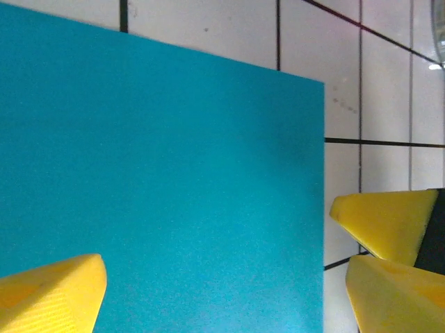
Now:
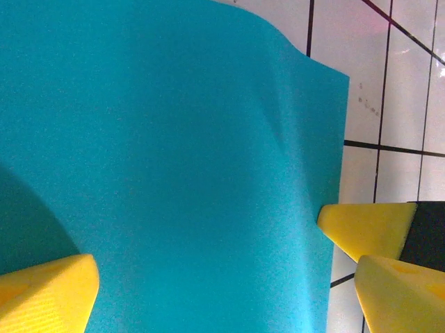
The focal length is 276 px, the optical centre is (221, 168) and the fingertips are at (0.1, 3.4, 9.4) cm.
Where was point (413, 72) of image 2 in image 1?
[391, 70]
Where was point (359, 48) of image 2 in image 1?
[331, 54]
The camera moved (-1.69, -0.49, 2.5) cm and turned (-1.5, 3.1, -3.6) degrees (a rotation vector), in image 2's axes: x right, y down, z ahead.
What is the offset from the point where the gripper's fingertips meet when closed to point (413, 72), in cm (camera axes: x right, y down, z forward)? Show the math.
Match in image 1: (391, 70)
Lens distortion: small
Corrected for the turn = (391, 70) rotated by (1.5, -3.1, 3.6) degrees = (378, 75)
Parallax in x = 378 − 413 = -35 px
Pixels from centre = 378 − 221 = 157 px
Depth = (focal length × move right − pixels from centre × move ahead) ÷ parallax = (276 × (-1.69) − 157 × 2.5) ÷ (-35) = (-466.44 − 392.5) ÷ (-35) = -858.94 ÷ (-35) = 24.5 cm
Right of the camera ≈ 17.3 cm
Down from the camera ≈ -8.6 cm
Offset = (right, down, depth) − fingertips = (17.3, -8.6, 24.5) − (0.1, 3.4, 9.4) = (17.2, -12.0, 15.1) cm
Between the fingers? no
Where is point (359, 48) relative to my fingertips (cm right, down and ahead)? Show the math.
Match in image 1: (331, 54)
Lens distortion: small
Corrected for the turn = (331, 54) rotated by (1.5, -3.1, 3.6) degrees = (322, 55)
Parallax in x = 322 − 359 = -37 px
Pixels from centre = 322 − 221 = 101 px
Depth = (focal length × move right − pixels from centre × move ahead) ÷ parallax = (276 × (-1.69) − 101 × 2.5) ÷ (-37) = (-466.44 − 252.5) ÷ (-37) = -718.94 ÷ (-37) = 19.4 cm
Right of the camera ≈ 9.9 cm
Down from the camera ≈ -8.5 cm
Offset = (right, down, depth) − fingertips = (9.9, -8.5, 19.4) − (0.1, 3.4, 9.4) = (9.8, -11.9, 10.0) cm
Between the fingers? no
